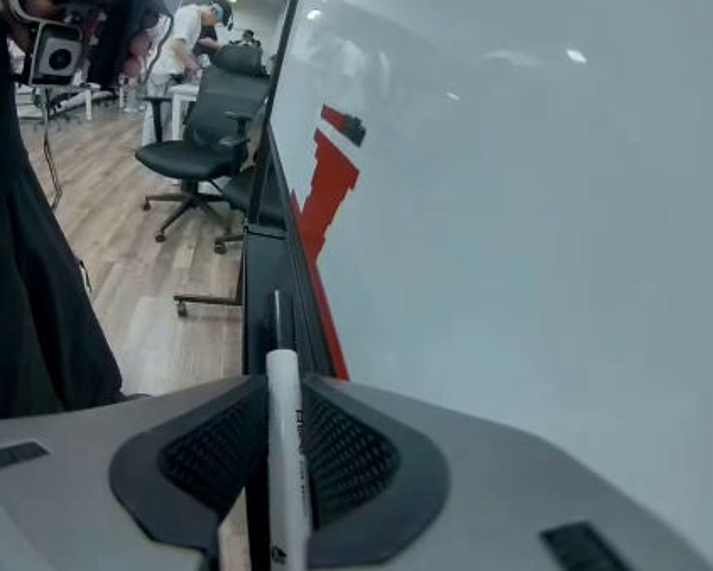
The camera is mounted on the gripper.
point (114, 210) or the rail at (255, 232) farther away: Point (114, 210).
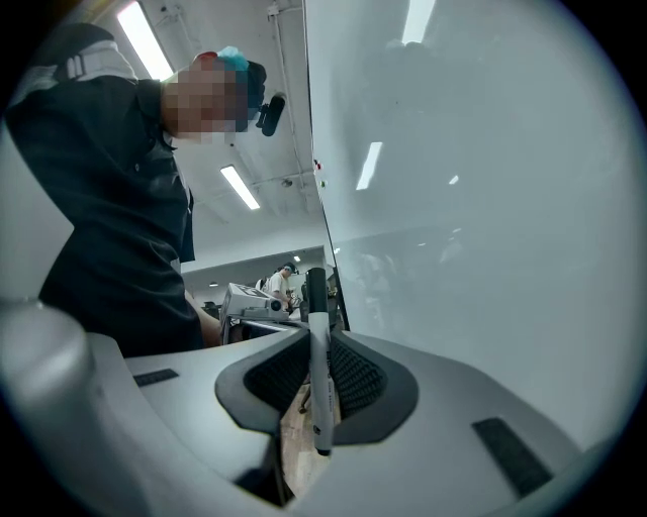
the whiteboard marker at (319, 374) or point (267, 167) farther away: Point (267, 167).
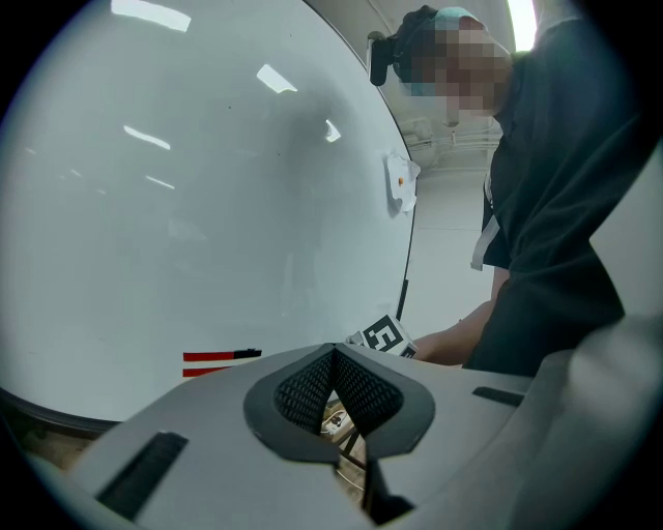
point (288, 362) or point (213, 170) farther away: Point (213, 170).
